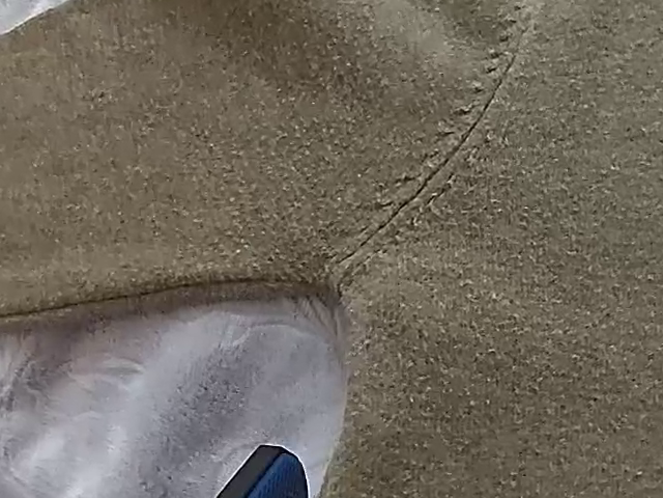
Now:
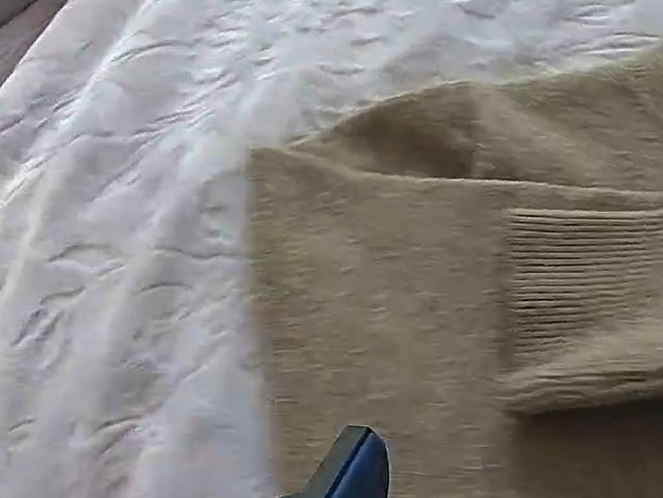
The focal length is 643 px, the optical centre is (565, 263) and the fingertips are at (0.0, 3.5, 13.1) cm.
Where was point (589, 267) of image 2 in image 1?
[654, 43]
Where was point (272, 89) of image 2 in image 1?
out of view
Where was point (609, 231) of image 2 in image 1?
out of view
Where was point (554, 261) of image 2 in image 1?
[622, 30]
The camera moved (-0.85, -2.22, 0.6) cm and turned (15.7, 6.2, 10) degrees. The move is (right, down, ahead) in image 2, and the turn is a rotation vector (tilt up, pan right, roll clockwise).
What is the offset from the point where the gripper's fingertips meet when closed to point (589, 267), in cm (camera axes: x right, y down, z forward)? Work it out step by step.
In image 1: (654, 43)
Lens distortion: too large to triangulate
Depth by eye: about 21.6 cm
Right of the camera = (x - centre x) * depth / focal length = (589 - 565) * 21.6 / 643 = 0.8 cm
Down from the camera = (y - centre y) * depth / focal length = (267 - 263) * 21.6 / 643 = 0.1 cm
Offset = (right, down, depth) - fingertips = (0.8, 0.1, 21.6) - (0.0, 3.5, 13.1) = (0.8, -3.4, 8.5) cm
Between the fingers? no
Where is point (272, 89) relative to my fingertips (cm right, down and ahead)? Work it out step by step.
In image 1: out of view, so can't triangulate
Depth by eye: about 24.9 cm
Right of the camera: about -12.6 cm
Down from the camera: about -7.5 cm
Offset = (right, down, depth) - fingertips = (-12.6, -7.5, 24.9) - (0.0, 3.5, 13.1) = (-12.6, -11.0, 11.8) cm
Between the fingers? no
